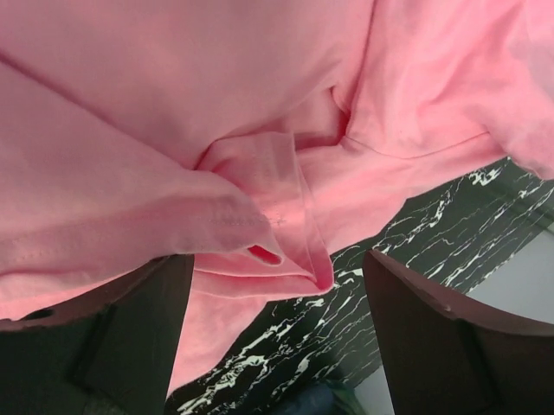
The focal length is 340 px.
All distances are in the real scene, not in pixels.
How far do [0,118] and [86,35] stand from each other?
0.04 metres

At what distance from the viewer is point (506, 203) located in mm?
392

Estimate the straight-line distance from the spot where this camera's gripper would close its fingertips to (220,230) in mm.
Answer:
27

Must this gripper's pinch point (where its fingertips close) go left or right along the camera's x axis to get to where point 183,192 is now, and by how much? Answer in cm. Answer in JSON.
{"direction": "left", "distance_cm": 3.9}

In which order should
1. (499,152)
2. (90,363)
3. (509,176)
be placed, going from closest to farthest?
(90,363), (499,152), (509,176)

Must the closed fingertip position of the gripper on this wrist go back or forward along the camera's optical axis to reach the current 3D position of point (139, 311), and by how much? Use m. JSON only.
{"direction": "back", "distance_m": 0.055}

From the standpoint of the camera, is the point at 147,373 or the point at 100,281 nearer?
the point at 147,373

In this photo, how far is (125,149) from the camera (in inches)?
5.04

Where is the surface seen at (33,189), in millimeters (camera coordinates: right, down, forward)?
(-78, -7, 106)

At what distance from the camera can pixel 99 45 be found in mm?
120

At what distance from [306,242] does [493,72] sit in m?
0.15

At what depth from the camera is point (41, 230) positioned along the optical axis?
0.11m

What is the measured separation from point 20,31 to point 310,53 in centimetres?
10.8

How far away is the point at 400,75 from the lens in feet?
0.57

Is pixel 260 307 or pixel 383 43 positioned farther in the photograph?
pixel 260 307

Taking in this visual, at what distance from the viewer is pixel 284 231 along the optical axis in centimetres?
19.9

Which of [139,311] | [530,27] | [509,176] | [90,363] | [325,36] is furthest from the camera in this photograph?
[509,176]

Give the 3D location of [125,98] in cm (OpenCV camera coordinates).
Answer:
(-6.0, -4.4, 13.0)

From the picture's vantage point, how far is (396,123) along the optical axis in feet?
0.62

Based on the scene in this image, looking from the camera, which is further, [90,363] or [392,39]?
[392,39]

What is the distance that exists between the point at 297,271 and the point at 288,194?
4.9 centimetres

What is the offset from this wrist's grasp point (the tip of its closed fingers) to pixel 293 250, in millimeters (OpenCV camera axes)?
(10, 5, 60)

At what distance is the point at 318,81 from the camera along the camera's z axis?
0.521ft

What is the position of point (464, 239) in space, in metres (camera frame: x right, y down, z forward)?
(0.211, 0.032, 0.387)

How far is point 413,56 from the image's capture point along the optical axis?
0.17 m

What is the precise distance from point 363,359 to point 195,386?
249mm

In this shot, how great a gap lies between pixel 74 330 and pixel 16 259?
65 millimetres
